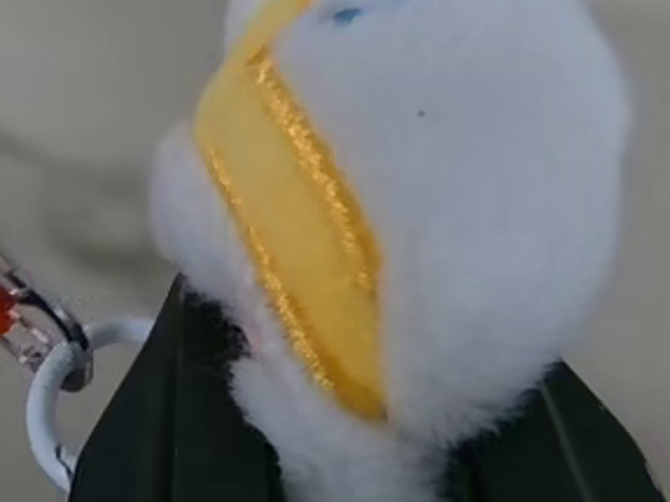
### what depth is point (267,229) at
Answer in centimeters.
About 6.8 centimeters

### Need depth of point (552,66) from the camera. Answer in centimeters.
About 7.0 centimeters

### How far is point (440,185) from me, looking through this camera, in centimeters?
About 6.4 centimeters

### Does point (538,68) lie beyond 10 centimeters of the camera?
No

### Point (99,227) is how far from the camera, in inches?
About 5.5 inches

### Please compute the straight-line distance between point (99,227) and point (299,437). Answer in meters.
About 0.084 meters

